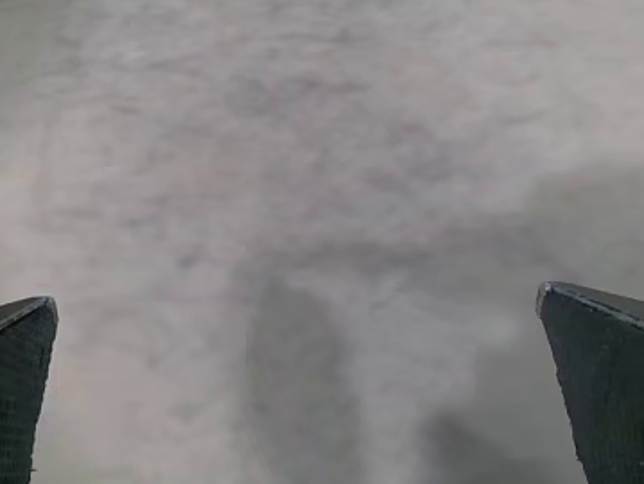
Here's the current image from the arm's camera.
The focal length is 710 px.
Prompt: How far into the scene is the surface at (13, 224), counting from the camera? Tell me briefly.
Response: 8.6 inches or so.

Prompt: Which is closer to where the photo was taken from, the surface at (616, 402) or the surface at (212, 298)? Tell me briefly.
Response: The surface at (616, 402) is nearer.

Prompt: Estimate, in the real 3D scene, the distance from the surface at (13, 224) to the surface at (277, 0). Tell me briefly.
Response: Approximately 4.9 inches.

Prompt: From this vantage point, how far off is the surface at (246, 255)? Tell me briefly.
Response: Looks like 8.0 inches.

Prompt: What's the length of the vector from the surface at (616, 402) to the surface at (366, 67)? Tell me briefly.
Response: About 6.7 inches, straight-line.

